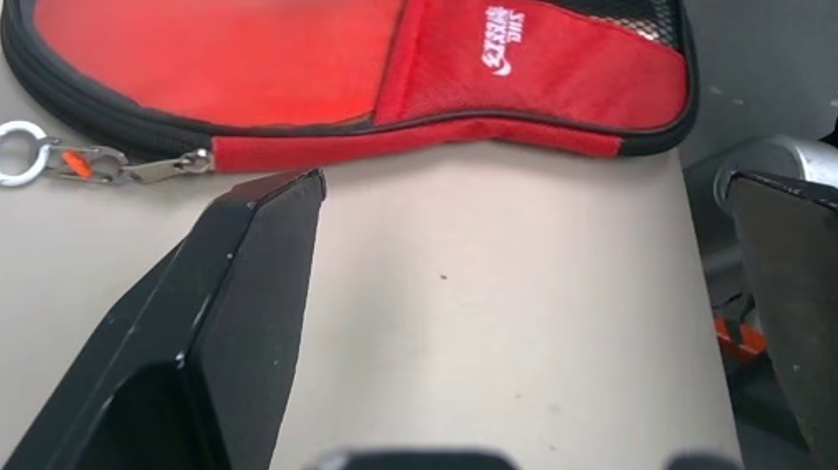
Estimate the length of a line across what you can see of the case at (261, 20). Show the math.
Real size ≈ 26.8 cm
Edges: (0, 20), (687, 20)
Size in the image = 687 − 0 = 687 px
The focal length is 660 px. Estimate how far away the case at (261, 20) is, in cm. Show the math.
Distance from the camera = focal length × real size / size in the image = 660 × 26.8 / 687 = 25.7 cm
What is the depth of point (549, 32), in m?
0.257
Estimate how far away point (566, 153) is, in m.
0.254
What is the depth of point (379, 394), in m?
0.188
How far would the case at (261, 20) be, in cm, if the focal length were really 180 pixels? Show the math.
Distance from the camera = focal length × real size / size in the image = 180 × 26.8 / 687 = 7.0 cm
